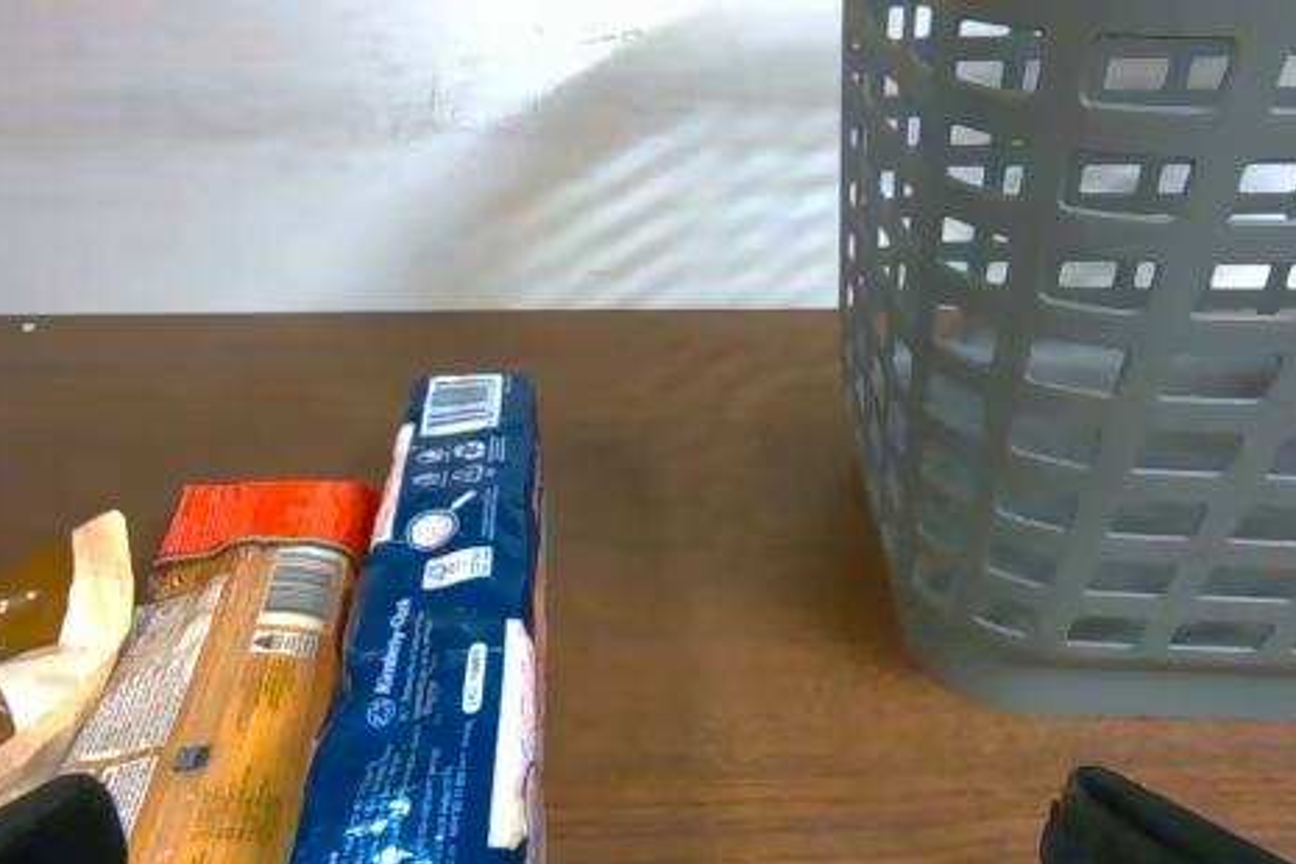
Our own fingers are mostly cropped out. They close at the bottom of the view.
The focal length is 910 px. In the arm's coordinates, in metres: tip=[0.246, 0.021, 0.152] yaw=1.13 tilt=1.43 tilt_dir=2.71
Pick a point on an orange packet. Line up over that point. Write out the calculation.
Orange packet: at (221, 695)
Spot straight below the gripper: below the image
Offset right in the image: about -0.128 m
Offset up in the image: about 0.143 m
Image right, in the arm's axes = (cos(yaw), sin(yaw)) = (cos(1.13), sin(1.13)) = (0.427, 0.904)
Image up, in the arm's axes = (-sin(yaw), cos(yaw)) = (-0.904, 0.427)
Move = offset right * image right + offset up * image up = -0.128 * (0.427, 0.904) + 0.143 * (-0.904, 0.427) = (-0.184, -0.055) m
New position = tip + move = (0.246, 0.021) + (-0.184, -0.055) = (0.062, -0.034) m
Length of the move = sqrt((-0.184)^2 + (-0.055)^2) = 0.192 m
Lined up before the move (within 0.02 m)? 0.192 >= 0.02, so no
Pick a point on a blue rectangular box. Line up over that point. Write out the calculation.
Blue rectangular box: at (416, 753)
Spot straight below the gripper: below the image
Offset right in the image: about -0.049 m
Offset up in the image: about 0.085 m
Image right, in the arm's axes = (cos(yaw), sin(yaw)) = (cos(1.13), sin(1.13)) = (0.427, 0.904)
Image up, in the arm's axes = (-sin(yaw), cos(yaw)) = (-0.904, 0.427)
Move = offset right * image right + offset up * image up = -0.049 * (0.427, 0.904) + 0.085 * (-0.904, 0.427) = (-0.098, -0.008) m
New position = tip + move = (0.246, 0.021) + (-0.098, -0.008) = (0.148, 0.013) m
Length of the move = sqrt((-0.098)^2 + (-0.008)^2) = 0.098 m
Lined up before the move (within 0.02 m)? 0.098 >= 0.02, so no
